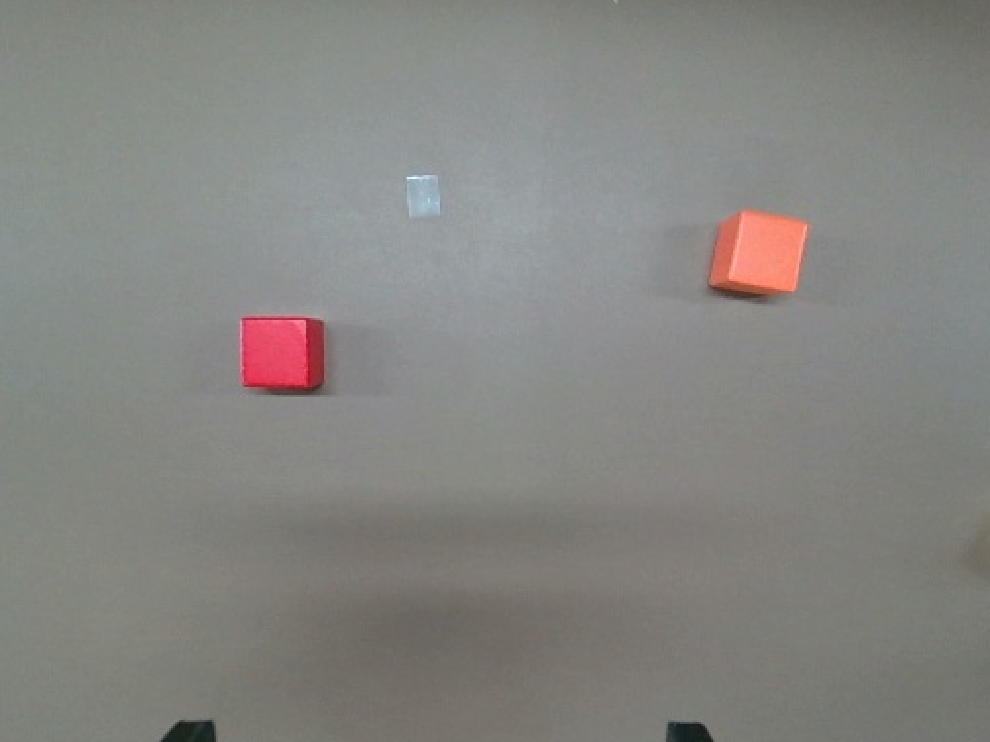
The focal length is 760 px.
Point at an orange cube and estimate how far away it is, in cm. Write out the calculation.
Pixel: (757, 258)
Edge pixels: (716, 245), (800, 262)
Size in the image = √((800 − 716)² + (262 − 245)²) = 86 px
Real size ≈ 6.0 cm
Distance from the camera = focal length × real size / size in the image = 760 × 6.0 / 86 = 53.0 cm
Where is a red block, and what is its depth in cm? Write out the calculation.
Pixel: (281, 346)
Edge pixels: (240, 353), (323, 353)
Size in the image = 323 − 240 = 83 px
Real size ≈ 5.7 cm
Distance from the camera = focal length × real size / size in the image = 760 × 5.7 / 83 = 52.2 cm
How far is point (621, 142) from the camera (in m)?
0.56
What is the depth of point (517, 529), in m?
0.61
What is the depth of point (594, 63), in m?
0.55
